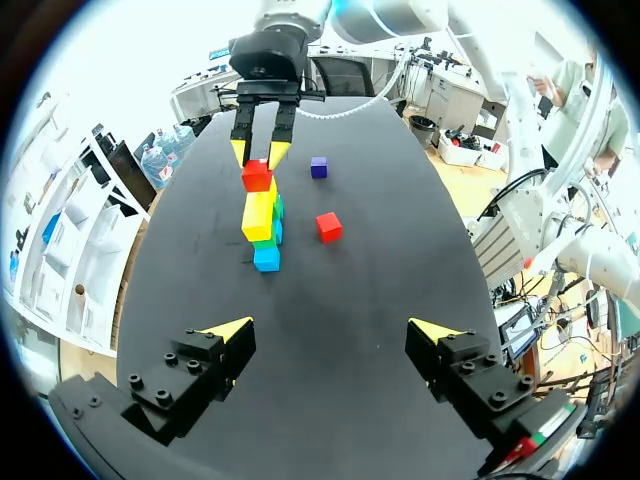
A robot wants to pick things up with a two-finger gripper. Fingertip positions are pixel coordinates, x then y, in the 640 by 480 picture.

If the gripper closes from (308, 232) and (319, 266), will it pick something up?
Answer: No

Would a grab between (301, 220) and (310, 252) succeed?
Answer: No

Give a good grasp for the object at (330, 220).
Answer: [[312, 236], [343, 225]]

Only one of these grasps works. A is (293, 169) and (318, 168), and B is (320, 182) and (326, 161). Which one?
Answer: B

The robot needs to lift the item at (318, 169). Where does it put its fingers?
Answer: [[307, 171], [332, 170]]

